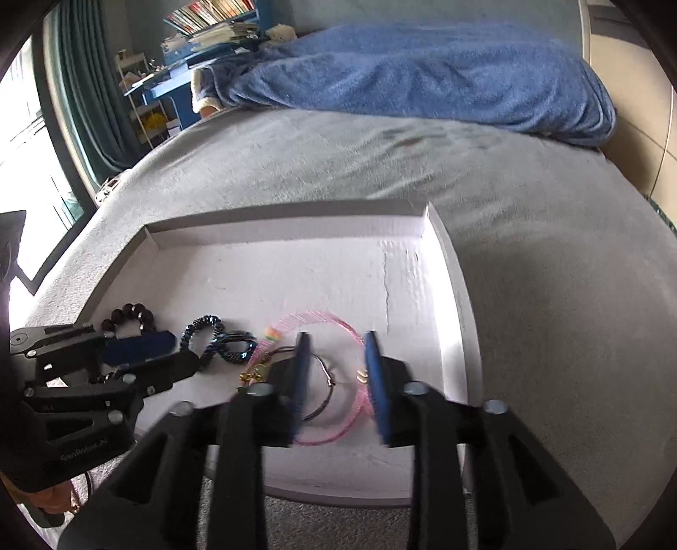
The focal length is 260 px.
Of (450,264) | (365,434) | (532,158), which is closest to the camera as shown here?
(365,434)

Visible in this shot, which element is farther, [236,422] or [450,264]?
[450,264]

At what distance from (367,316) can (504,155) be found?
1.337 ft

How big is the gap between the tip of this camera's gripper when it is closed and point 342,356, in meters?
0.02

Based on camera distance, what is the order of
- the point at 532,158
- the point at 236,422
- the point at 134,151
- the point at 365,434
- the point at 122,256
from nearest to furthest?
the point at 236,422 → the point at 365,434 → the point at 122,256 → the point at 532,158 → the point at 134,151

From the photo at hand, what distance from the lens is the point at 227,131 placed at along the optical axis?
0.58m

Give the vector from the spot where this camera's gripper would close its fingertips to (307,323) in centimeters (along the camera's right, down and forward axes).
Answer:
(-1.9, -0.7, 3.8)

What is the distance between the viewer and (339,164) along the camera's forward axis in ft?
1.08

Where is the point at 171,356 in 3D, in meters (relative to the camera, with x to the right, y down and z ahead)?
(-0.093, 0.044, 0.121)

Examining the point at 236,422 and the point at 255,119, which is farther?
the point at 255,119

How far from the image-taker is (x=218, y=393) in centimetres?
13.8

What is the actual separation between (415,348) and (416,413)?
0.08 metres

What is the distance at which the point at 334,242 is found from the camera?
0.702 feet

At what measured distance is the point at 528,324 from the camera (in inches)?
5.72

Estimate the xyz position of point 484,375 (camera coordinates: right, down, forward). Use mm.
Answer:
(89, 58, 129)

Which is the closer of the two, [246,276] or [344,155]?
[246,276]

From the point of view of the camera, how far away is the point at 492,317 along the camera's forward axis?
0.16 metres

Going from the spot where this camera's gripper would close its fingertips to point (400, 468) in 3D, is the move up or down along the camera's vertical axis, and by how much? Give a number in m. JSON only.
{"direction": "down", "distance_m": 0.058}

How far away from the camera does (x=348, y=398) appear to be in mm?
130

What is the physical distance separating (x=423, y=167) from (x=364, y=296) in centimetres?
22.6

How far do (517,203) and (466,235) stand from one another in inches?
4.43

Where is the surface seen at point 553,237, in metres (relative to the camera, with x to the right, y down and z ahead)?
(0.230, -0.042, 0.201)

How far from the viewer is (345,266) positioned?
0.20m

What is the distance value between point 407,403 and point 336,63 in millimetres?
866

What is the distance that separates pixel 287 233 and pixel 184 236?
11.4 cm

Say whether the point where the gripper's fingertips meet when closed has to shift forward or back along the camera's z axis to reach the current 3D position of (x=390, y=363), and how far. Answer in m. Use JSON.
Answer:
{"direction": "back", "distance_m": 0.033}

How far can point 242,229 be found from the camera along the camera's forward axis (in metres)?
0.22
